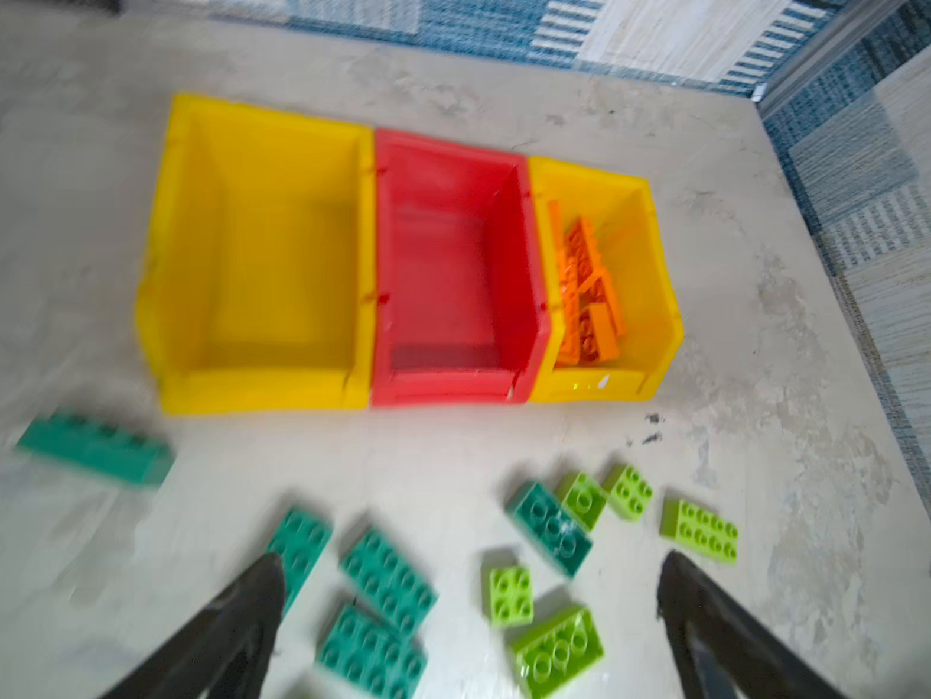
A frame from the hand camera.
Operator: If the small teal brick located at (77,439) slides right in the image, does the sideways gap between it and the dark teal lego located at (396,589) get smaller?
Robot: yes
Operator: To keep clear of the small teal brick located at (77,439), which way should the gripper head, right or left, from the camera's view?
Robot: right
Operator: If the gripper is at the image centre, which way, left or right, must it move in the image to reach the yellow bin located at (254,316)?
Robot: left
